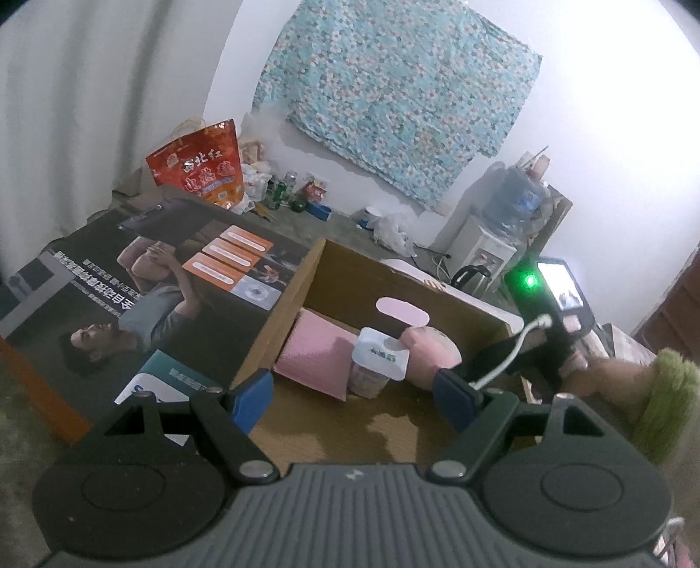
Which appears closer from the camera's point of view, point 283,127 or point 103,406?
point 103,406

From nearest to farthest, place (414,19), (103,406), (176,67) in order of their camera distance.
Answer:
1. (103,406)
2. (176,67)
3. (414,19)

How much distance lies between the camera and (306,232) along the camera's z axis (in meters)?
1.593

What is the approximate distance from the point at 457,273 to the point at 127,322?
1.568m

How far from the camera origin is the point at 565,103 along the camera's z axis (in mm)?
1343

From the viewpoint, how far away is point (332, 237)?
1.674 m

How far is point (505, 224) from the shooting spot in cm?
163.0

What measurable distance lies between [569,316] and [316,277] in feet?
0.999

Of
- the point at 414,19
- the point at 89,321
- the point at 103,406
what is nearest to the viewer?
the point at 103,406

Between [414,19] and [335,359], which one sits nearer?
[335,359]

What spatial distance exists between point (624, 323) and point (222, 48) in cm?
342.6

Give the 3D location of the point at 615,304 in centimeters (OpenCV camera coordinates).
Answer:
(216.8, 5.3, 207.5)

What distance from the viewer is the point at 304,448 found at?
11.79 inches

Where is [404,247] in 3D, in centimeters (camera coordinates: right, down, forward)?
(27.8, -27.9, 179.9)

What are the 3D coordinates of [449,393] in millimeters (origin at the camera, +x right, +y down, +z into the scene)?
(37, 37, 119)

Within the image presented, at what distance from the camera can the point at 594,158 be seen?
1.490 meters

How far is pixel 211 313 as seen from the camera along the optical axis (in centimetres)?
43.5

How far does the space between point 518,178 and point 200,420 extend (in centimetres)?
183.0

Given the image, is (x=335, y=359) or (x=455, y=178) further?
(x=455, y=178)

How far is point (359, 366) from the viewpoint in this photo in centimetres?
33.6

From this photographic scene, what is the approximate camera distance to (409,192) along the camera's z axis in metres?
1.760

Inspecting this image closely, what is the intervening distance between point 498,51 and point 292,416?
1874 mm

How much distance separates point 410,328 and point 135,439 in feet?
1.296
